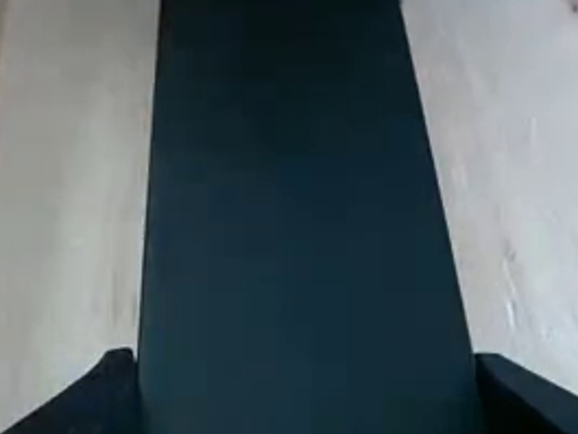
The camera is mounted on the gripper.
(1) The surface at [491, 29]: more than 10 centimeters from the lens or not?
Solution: yes
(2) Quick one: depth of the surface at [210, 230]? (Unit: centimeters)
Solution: 10.5 centimeters
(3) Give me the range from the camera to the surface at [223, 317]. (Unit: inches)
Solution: 3.8 inches
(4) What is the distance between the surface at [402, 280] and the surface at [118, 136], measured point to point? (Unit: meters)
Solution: 0.130 meters
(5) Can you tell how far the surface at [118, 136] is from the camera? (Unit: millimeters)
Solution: 207 millimeters
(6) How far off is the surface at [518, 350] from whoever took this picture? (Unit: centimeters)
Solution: 17.2 centimeters
